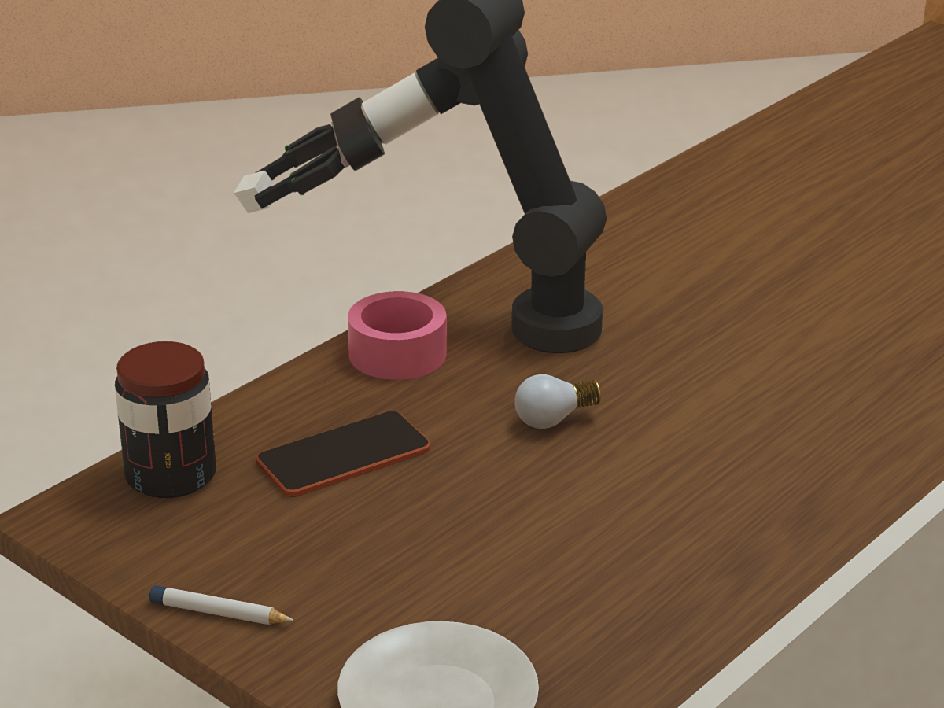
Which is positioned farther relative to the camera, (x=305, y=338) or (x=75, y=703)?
(x=305, y=338)

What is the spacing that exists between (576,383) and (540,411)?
61 millimetres

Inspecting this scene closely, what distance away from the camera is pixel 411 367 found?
1934 millimetres

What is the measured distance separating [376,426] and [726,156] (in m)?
0.783

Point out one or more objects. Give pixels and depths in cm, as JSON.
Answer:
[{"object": "phone", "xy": [342, 453], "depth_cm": 180.6}, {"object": "jar", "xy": [165, 419], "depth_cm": 170.3}]

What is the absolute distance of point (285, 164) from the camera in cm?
212.1

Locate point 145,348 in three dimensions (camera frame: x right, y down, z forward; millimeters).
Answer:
(-306, -6, 1743)

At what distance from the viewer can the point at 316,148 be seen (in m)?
2.116

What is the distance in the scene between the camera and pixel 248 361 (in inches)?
126.54

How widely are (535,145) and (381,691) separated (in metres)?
0.638

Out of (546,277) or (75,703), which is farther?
(75,703)

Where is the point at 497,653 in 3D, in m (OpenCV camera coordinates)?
(0.021, 0.248, 1.541)

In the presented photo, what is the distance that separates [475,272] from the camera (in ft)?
7.023

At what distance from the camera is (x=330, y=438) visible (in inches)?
71.99

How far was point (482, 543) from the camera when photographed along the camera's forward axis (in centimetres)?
169.6

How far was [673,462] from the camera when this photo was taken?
1810 mm

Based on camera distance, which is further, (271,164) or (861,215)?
(861,215)

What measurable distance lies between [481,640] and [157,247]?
85.05 inches
